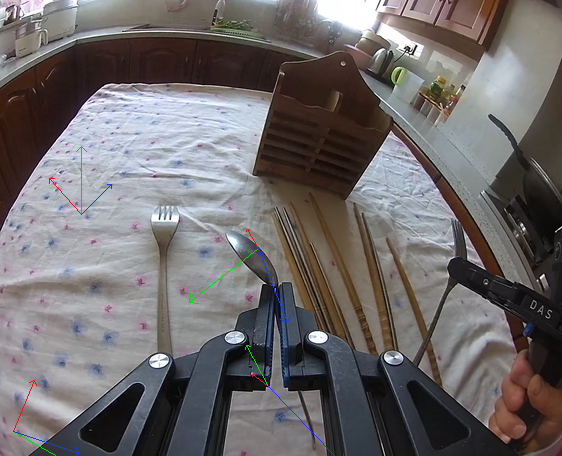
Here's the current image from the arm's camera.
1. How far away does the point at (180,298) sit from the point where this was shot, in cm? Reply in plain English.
In camera coordinates, the point at (180,298) has a depth of 18.8cm.
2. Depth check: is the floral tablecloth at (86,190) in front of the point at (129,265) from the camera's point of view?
Nope.
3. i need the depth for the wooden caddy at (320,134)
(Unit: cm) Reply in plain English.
Relative to the camera, the wooden caddy at (320,134) sits at a depth of 27.3cm.
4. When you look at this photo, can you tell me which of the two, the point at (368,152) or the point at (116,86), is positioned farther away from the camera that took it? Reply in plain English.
Comparing how far the point at (368,152) and the point at (116,86) are from the camera, the farther is the point at (116,86).
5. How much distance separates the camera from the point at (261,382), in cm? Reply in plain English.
The point at (261,382) lies at roughly 6.6cm from the camera.
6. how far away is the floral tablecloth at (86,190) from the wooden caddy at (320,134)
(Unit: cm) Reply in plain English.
The actual distance between the wooden caddy at (320,134) and the floral tablecloth at (86,190) is close to 28.7cm.
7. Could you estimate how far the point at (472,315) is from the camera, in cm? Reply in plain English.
In this image, the depth of the point at (472,315) is roughly 27.6cm.
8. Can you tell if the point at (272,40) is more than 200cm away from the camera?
Nope.
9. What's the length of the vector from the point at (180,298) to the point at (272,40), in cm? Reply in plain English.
The straight-line distance between the point at (180,298) and the point at (272,40) is 144.9cm.
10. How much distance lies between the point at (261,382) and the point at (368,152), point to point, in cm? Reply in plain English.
Taking depth into account, the point at (261,382) and the point at (368,152) are 29.0cm apart.
